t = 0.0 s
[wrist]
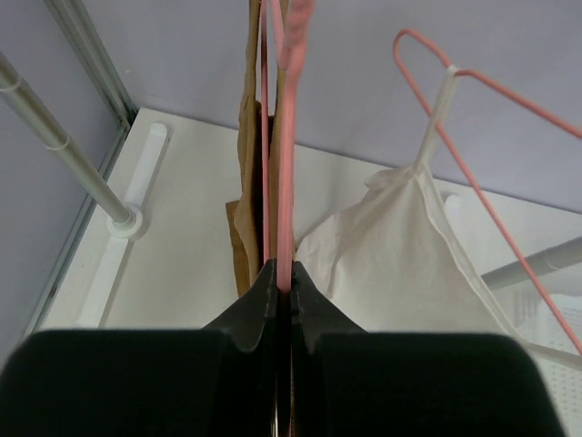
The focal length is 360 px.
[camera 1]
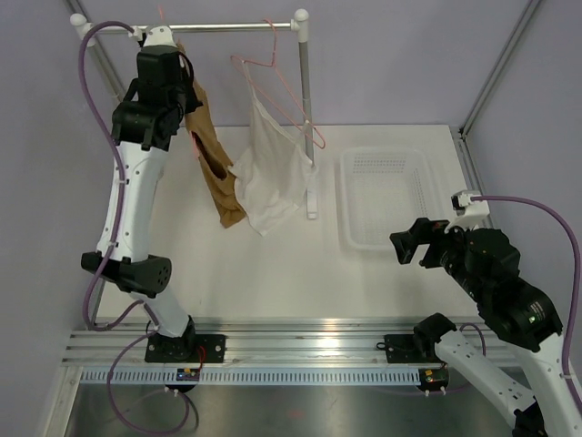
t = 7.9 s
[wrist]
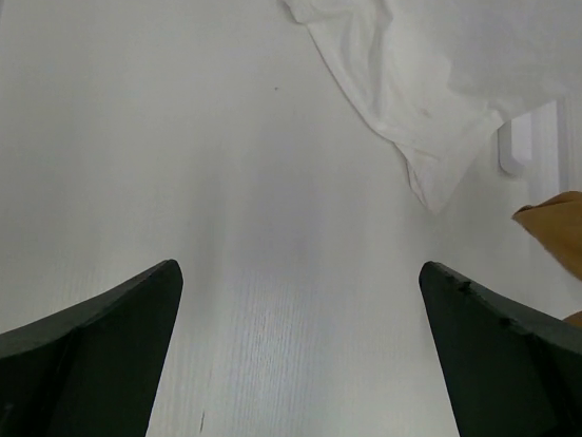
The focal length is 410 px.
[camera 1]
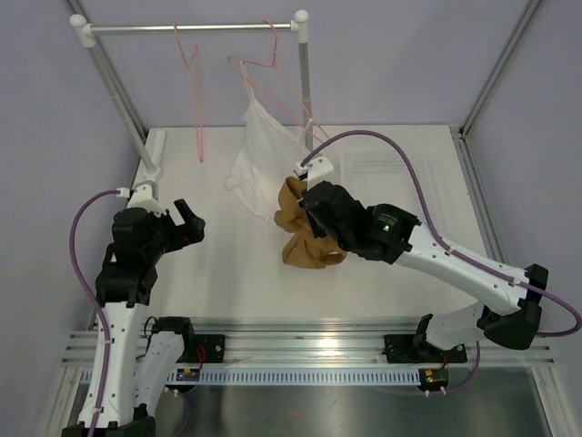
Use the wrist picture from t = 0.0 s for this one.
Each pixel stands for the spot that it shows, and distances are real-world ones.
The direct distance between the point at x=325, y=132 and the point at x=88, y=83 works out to 0.39 meters.
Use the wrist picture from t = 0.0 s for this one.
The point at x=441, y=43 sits 0.41 meters from the camera.
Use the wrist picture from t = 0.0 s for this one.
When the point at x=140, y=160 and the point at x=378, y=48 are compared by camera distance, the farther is the point at x=140, y=160.
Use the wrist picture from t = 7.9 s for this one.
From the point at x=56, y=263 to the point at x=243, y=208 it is 0.15 meters.
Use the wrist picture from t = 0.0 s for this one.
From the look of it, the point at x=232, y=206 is 0.60 meters from the camera.
